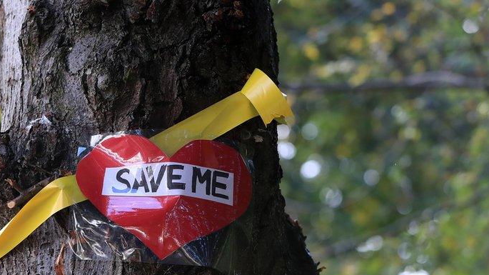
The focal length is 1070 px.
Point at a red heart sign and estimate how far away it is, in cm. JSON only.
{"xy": [165, 189], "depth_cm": 164.7}
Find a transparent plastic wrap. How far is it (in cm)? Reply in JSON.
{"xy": [190, 218], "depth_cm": 165.2}
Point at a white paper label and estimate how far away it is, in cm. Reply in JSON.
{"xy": [169, 182], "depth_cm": 164.8}
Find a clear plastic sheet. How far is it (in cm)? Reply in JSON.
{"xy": [133, 250], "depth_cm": 164.8}
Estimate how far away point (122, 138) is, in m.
1.680
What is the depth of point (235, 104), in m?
1.719
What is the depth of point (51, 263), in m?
1.675
